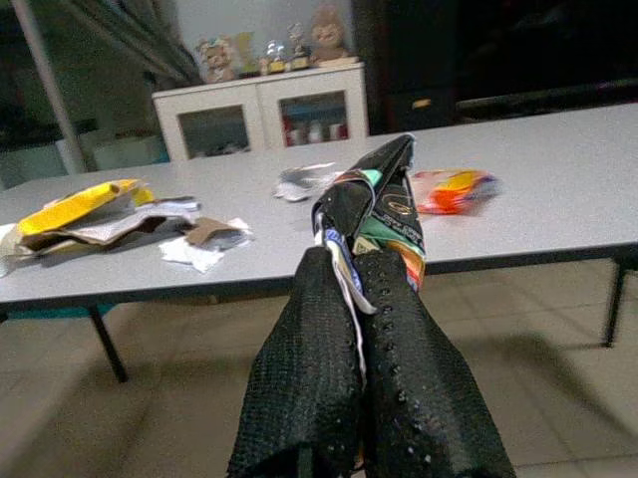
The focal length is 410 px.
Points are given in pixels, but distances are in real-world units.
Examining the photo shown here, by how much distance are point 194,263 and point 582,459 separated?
962mm

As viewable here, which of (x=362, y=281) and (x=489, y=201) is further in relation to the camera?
(x=489, y=201)

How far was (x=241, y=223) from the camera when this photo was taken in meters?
0.545

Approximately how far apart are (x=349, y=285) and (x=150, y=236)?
0.525 meters

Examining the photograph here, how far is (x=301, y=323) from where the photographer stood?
66 millimetres

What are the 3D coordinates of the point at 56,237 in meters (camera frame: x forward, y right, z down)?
(0.521, -0.341, 0.004)

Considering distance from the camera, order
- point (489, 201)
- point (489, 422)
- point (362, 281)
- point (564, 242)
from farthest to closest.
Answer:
point (489, 201) → point (564, 242) → point (362, 281) → point (489, 422)

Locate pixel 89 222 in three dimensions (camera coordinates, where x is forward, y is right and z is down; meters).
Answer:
(0.643, -0.367, -0.019)

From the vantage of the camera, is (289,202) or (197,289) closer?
(197,289)

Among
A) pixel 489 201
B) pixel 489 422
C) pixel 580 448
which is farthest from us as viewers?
pixel 580 448

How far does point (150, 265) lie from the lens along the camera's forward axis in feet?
1.516

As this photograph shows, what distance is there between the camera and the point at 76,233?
1.695 feet

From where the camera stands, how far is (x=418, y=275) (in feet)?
0.428

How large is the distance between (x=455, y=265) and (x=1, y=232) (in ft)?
2.087

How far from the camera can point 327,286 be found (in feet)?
0.242

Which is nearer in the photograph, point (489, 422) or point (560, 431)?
point (489, 422)

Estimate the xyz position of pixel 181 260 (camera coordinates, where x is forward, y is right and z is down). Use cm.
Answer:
(46.0, -15.6, 3.0)

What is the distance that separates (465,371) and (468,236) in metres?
0.379

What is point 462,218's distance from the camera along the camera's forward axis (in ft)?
1.497

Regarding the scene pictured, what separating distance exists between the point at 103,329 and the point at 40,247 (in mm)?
859

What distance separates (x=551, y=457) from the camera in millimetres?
896

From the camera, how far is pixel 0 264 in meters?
0.514
